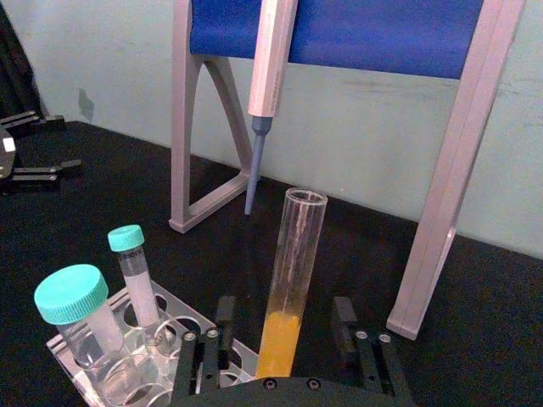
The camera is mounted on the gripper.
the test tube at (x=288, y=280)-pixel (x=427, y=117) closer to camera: test tube at (x=288, y=280)
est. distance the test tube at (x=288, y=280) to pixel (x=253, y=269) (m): 0.219
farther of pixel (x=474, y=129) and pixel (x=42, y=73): pixel (x=42, y=73)
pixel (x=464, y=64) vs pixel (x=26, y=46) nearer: pixel (x=464, y=64)
